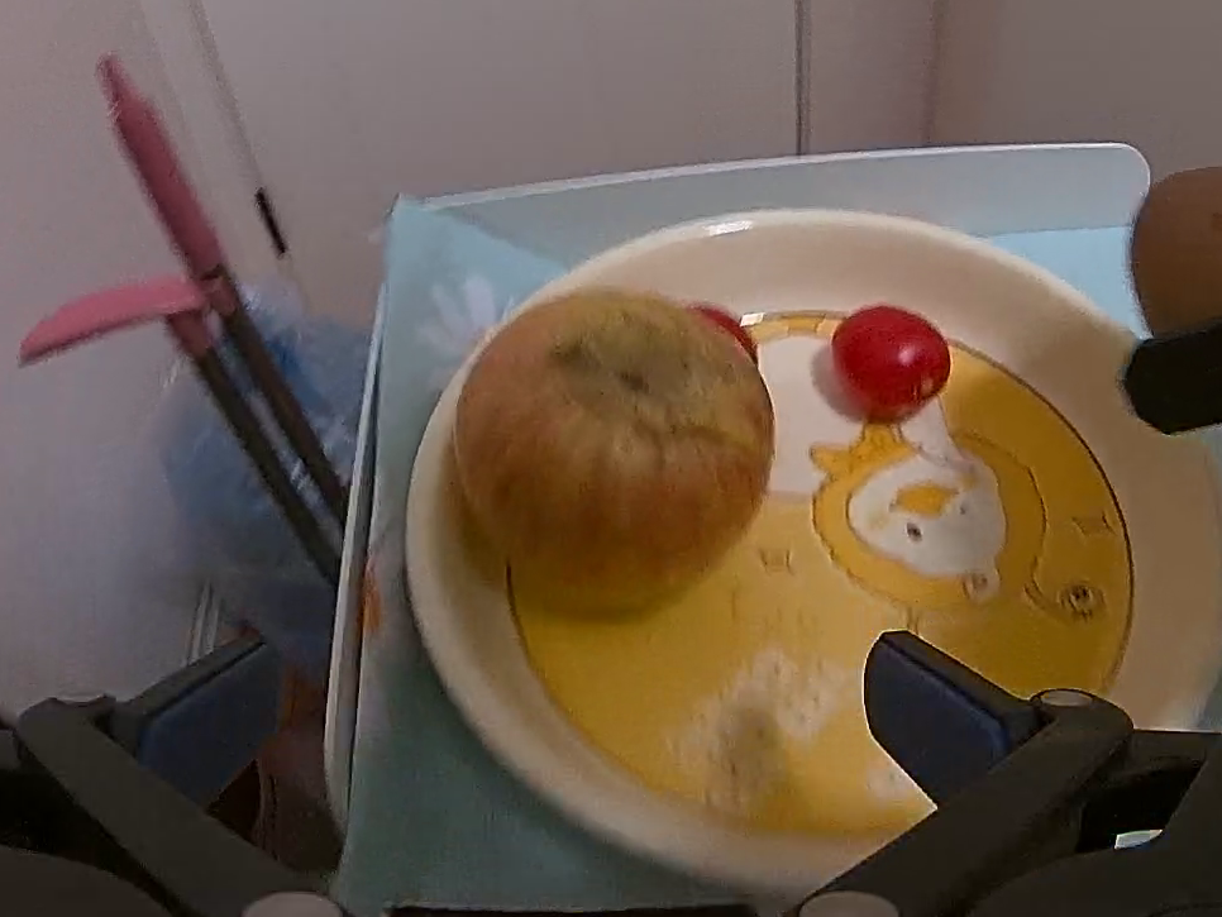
- How distant is the large blotchy apple located at (615, 425) from the cream plate located at (1029, 528)?
A) 12 cm B) 26 cm
- A
- Confirm or deny: the large blotchy apple is wider than 3 cm.
A) Yes B) No
- A
- Need the closer of the cream plate and the large blotchy apple to the camera.
A) the cream plate B) the large blotchy apple
- B
